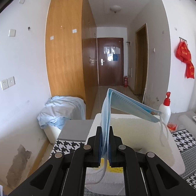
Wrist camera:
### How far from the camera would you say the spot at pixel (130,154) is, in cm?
6.2 cm

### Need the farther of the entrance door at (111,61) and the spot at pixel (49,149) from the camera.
The entrance door at (111,61)

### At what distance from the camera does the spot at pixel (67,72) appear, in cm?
126.8 cm

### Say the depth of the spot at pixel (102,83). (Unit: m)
3.868 m

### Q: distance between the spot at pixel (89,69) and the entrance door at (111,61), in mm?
2077 mm

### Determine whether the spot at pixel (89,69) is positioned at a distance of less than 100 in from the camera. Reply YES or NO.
YES

